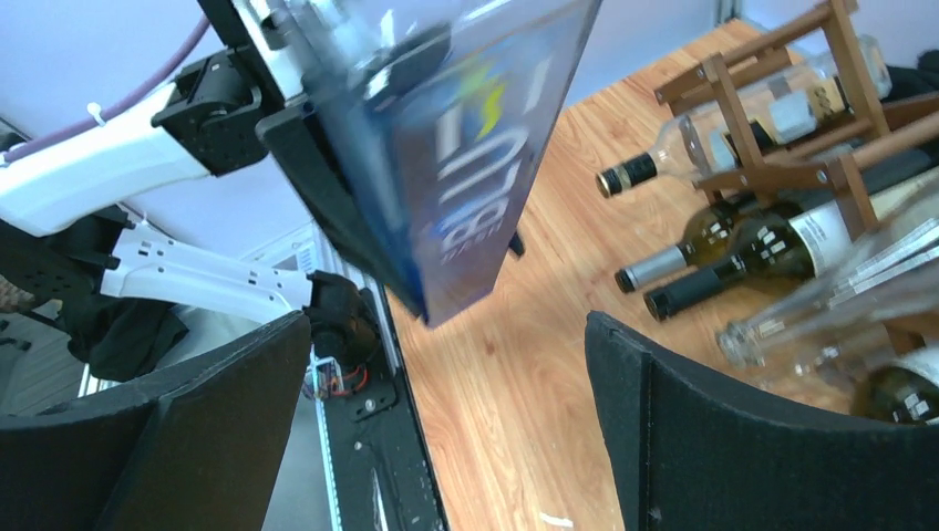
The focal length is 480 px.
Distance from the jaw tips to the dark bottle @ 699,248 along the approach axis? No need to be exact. around 24 centimeters
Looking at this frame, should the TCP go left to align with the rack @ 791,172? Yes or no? no
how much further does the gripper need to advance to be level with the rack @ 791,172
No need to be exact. around 21 centimeters
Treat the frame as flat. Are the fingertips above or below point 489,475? above
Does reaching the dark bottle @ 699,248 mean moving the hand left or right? right
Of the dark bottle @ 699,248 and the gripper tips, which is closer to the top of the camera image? the dark bottle @ 699,248
